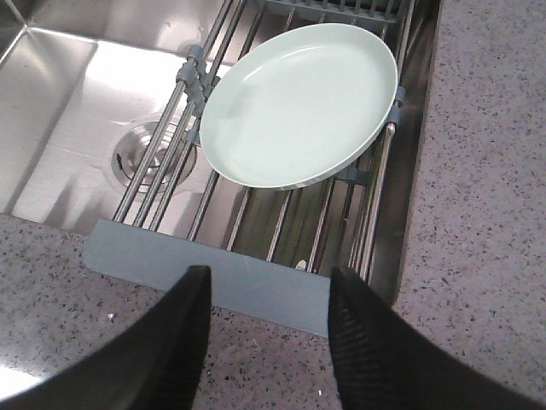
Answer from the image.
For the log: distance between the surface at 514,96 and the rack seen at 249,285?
23.5 cm
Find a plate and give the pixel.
299,102
